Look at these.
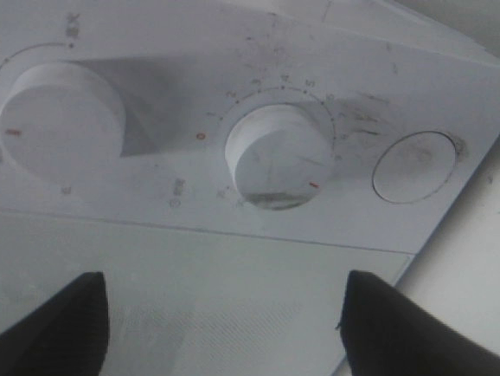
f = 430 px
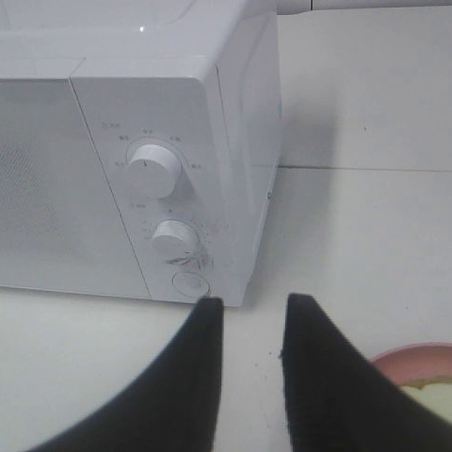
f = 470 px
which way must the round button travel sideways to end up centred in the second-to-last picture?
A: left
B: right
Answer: A
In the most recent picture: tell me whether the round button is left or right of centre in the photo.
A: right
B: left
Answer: B
